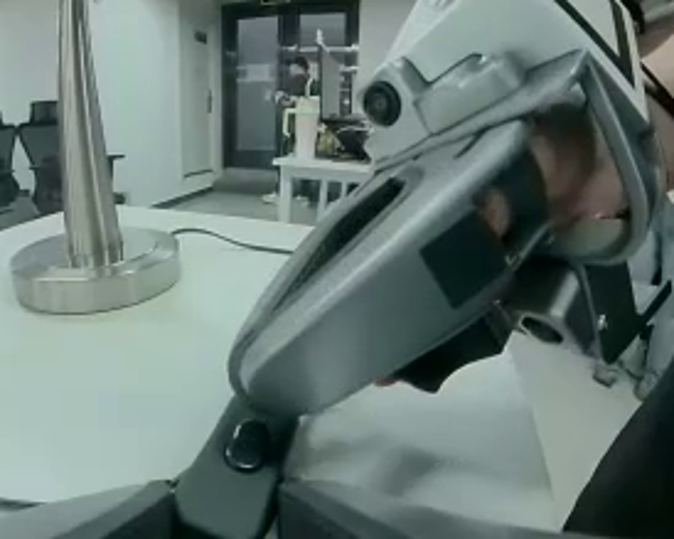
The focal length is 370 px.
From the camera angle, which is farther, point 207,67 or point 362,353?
point 207,67

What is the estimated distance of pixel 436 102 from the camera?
127mm

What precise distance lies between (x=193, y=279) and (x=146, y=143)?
148.03 inches

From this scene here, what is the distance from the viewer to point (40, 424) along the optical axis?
12.8cm

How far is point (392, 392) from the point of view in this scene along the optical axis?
0.206 metres

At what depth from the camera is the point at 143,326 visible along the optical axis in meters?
0.228

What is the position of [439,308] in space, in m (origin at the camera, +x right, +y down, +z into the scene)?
(0.025, 0.009, 0.093)

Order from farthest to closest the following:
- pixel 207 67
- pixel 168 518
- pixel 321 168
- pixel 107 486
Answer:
pixel 207 67 > pixel 321 168 > pixel 107 486 > pixel 168 518

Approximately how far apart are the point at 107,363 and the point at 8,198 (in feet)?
10.732

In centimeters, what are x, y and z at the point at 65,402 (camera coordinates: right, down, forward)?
(-13.4, 6.7, 14.6)

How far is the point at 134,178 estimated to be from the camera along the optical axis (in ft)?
10.672

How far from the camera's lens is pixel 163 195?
148.60 inches

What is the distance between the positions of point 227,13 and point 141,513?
221.48 inches

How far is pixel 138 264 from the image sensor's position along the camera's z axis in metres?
0.266

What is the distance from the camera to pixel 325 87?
6.103 feet

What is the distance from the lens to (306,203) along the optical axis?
155.86 inches

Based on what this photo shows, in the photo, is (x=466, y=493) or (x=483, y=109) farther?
(x=466, y=493)

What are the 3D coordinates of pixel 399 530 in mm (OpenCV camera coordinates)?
(15, 49, 64)

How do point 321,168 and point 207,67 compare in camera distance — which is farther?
point 207,67

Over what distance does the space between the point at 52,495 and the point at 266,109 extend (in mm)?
5127

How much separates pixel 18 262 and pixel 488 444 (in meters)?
0.356

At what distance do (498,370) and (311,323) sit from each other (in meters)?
0.199

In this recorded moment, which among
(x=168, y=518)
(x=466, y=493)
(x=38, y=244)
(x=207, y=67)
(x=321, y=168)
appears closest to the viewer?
(x=168, y=518)
